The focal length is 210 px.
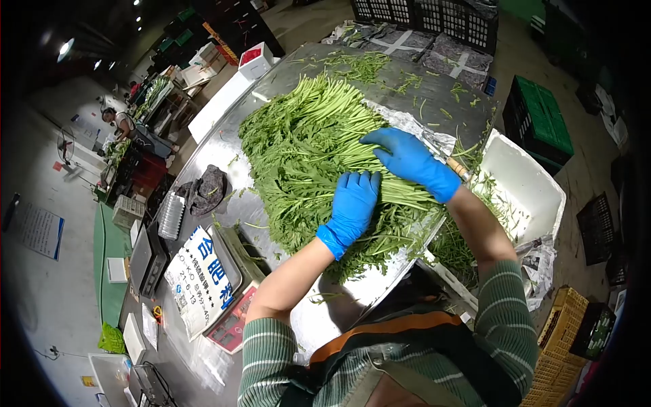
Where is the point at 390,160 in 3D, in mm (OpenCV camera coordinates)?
(106, -69, 293)

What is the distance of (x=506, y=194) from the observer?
26.54 inches

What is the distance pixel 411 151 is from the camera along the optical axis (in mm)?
267

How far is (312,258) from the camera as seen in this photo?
0.327m

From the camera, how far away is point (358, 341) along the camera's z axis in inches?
8.52

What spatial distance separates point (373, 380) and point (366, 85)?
0.856 metres

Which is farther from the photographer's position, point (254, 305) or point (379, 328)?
point (254, 305)

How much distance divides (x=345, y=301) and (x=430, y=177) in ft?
1.248

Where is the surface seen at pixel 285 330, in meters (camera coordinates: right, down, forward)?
(-0.048, 0.176, 0.257)

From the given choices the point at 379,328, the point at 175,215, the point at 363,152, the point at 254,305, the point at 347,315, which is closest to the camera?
the point at 379,328

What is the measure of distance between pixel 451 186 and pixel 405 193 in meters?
0.128

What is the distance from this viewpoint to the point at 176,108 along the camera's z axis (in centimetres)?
246.2

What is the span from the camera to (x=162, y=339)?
0.694 metres

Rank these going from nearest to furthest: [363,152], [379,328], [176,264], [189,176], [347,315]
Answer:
[379,328] → [363,152] → [347,315] → [176,264] → [189,176]

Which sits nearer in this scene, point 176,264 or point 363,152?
point 363,152

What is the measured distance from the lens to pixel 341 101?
1.436ft

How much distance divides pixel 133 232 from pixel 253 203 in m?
3.254

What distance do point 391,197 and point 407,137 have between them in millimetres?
136

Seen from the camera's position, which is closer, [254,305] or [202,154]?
[254,305]

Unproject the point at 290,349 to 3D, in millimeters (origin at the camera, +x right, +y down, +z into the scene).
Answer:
(-38, 191, 231)

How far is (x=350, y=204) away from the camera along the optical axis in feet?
1.155

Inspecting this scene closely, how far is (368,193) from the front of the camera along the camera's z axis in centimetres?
35.4

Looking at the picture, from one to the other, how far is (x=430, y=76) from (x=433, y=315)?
80.9cm
